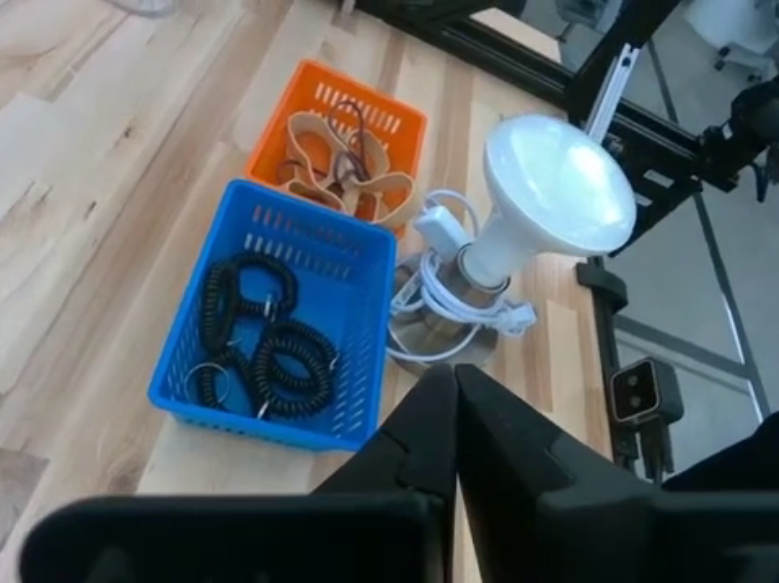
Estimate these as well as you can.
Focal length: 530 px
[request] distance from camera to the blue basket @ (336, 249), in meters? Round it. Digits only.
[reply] 0.37
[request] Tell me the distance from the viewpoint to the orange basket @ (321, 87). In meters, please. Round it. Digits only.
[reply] 0.44
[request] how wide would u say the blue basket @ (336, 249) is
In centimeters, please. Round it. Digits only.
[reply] 11
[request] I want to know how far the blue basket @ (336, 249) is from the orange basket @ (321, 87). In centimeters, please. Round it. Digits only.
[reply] 16
